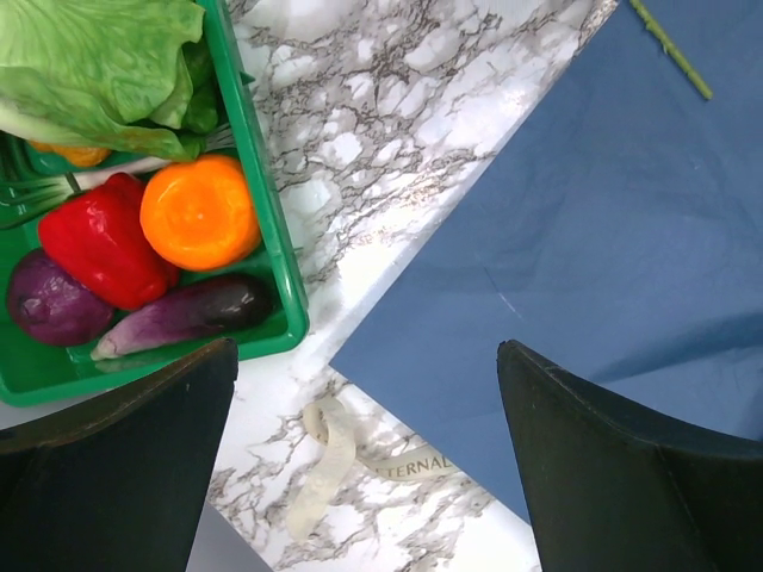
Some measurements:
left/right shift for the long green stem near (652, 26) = right by 18 cm
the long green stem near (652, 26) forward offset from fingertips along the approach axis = 24 cm
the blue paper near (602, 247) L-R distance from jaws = right by 16 cm
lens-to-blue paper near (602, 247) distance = 33 cm
